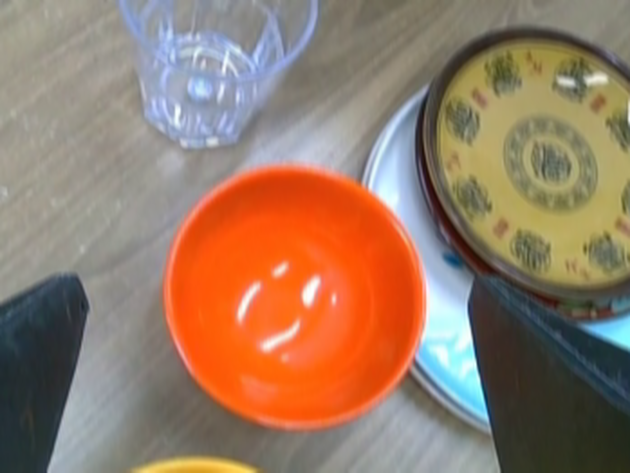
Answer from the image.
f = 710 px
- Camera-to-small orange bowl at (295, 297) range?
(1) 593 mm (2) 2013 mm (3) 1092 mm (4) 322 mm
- 4
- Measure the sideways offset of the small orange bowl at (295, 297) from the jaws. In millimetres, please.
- right by 2 mm
